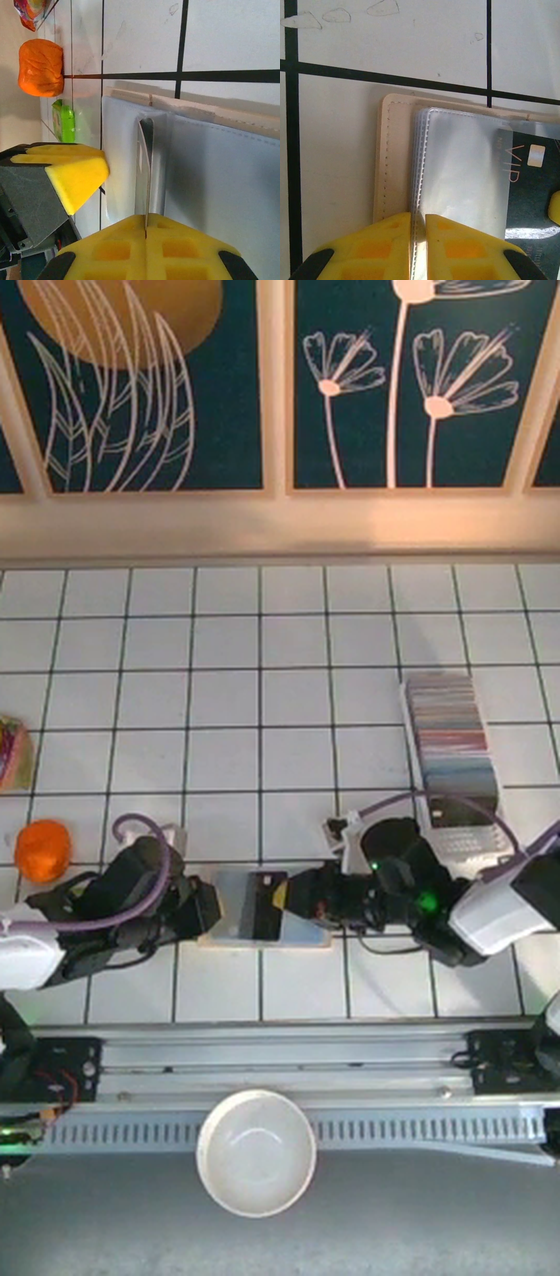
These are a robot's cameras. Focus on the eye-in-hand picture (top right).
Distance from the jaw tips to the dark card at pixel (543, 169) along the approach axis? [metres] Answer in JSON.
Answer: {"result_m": 0.032}
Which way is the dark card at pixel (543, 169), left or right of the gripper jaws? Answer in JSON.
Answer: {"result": "right"}
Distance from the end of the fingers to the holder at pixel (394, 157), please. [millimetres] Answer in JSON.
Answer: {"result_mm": 29}
